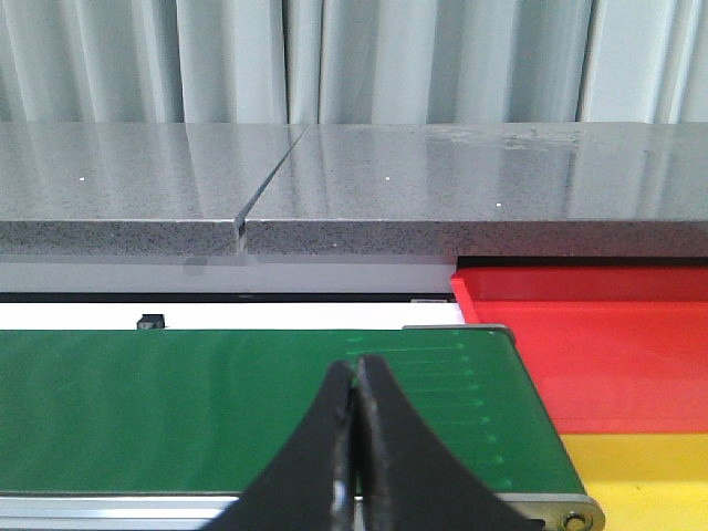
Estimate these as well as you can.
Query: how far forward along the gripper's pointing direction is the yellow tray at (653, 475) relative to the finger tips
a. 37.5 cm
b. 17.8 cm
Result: b. 17.8 cm
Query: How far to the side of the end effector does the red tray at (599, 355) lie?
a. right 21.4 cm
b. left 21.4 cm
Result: a. right 21.4 cm
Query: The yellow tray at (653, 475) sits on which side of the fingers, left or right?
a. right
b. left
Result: a. right
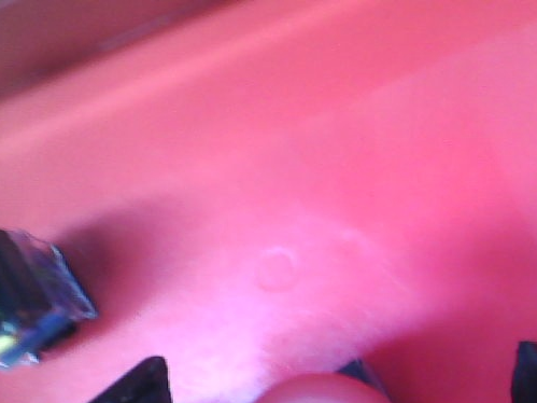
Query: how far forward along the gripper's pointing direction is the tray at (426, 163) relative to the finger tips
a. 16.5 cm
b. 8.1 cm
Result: b. 8.1 cm
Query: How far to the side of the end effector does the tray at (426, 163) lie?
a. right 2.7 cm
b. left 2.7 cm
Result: a. right 2.7 cm
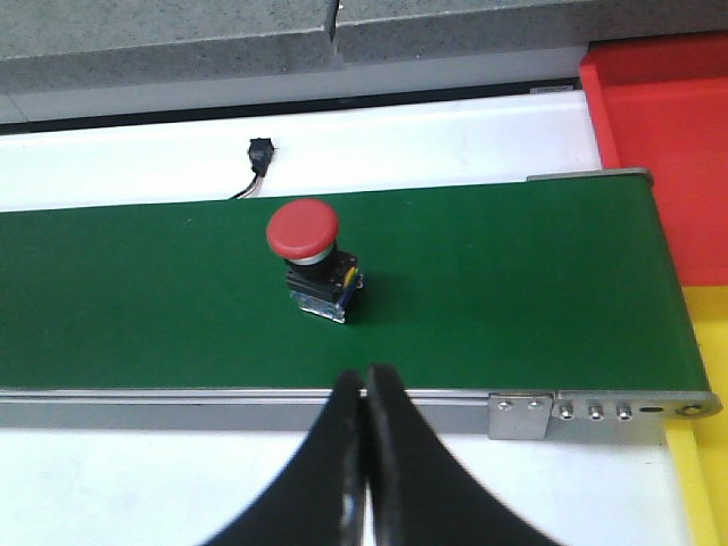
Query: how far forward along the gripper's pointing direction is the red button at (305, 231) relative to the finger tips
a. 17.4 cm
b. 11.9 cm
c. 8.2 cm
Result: a. 17.4 cm
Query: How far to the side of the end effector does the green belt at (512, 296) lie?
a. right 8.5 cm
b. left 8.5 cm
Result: a. right 8.5 cm
